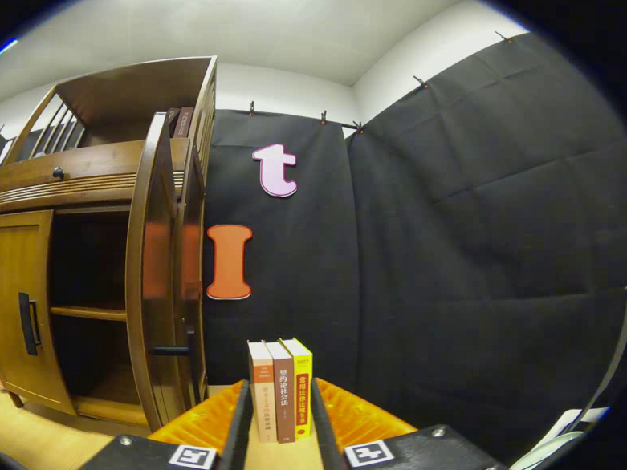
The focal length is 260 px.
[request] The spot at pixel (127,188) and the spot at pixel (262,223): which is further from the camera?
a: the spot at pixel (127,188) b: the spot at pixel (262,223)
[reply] b
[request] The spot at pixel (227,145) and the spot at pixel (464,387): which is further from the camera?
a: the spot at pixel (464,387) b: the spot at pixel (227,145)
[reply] b
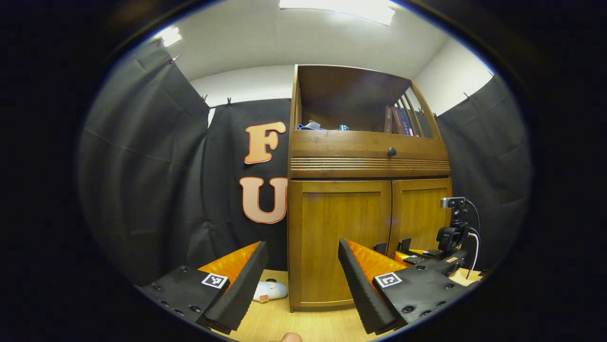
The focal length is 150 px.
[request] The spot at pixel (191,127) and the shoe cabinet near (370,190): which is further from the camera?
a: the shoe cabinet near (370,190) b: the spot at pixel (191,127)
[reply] b
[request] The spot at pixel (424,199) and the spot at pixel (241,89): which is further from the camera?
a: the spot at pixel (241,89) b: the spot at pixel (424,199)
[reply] a
